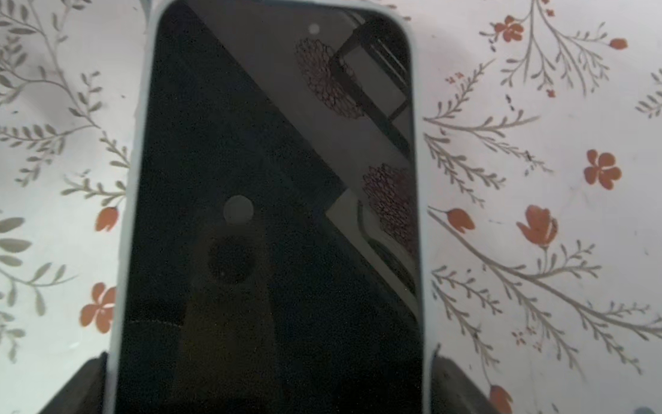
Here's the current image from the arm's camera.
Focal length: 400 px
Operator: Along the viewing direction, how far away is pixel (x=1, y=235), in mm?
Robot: 143 mm
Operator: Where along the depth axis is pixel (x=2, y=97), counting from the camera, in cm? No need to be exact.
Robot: 15 cm
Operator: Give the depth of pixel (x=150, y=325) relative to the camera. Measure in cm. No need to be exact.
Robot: 9 cm
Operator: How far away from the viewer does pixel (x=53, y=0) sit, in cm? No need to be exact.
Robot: 16 cm
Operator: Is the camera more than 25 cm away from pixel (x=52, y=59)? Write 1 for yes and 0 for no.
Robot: 0
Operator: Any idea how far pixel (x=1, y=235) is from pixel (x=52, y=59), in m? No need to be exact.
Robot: 0.07 m
